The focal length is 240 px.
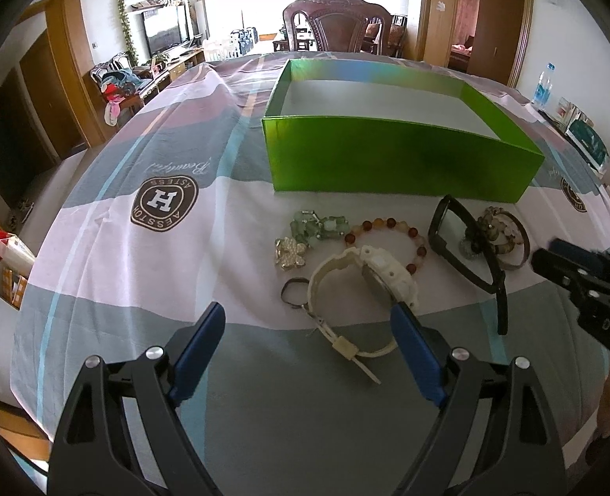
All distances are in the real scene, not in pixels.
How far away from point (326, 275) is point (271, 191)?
0.093 metres

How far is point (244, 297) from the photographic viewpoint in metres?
0.155

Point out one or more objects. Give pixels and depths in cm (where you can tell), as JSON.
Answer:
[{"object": "striped cloth", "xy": [149, 265], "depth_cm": 16.7}, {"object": "small dark ring", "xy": [294, 292]}, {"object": "open green box", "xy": [401, 162], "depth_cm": 17.3}, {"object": "green bead bracelet", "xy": [318, 227]}, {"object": "silver flower brooch", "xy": [290, 253], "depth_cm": 17.2}, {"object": "water bottle", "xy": [542, 85]}]

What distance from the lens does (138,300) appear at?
0.151 m

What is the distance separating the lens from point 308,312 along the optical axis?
0.483 feet

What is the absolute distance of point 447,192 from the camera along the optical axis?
0.196m

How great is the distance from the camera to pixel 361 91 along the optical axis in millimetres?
291

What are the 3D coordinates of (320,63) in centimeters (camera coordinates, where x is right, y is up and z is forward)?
(2.2, 25.2, 26.1)

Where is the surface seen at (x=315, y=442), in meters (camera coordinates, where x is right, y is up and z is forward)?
(0.005, -0.110, 0.103)

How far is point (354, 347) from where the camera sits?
121 mm

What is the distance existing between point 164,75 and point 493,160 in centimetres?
377.9

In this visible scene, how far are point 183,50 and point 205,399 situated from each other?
4.991 m

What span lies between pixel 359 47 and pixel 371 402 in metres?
1.121

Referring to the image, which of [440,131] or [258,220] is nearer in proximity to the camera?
[440,131]

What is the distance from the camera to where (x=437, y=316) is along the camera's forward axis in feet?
0.469

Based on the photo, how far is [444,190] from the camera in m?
0.194

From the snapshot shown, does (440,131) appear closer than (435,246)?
Yes
